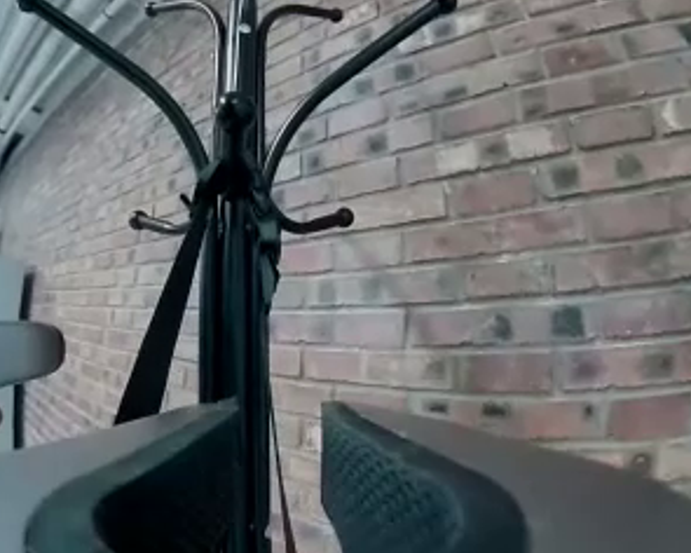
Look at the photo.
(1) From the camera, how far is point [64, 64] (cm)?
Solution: About 120.9 centimetres.
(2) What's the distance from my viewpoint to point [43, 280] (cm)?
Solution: I'd estimate 123.2 centimetres.
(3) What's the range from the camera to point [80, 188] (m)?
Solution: 1.136 metres from the camera.
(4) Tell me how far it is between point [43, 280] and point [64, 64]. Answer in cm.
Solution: approx 110.8 centimetres
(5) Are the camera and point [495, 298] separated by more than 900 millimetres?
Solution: No.
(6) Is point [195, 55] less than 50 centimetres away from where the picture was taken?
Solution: No.
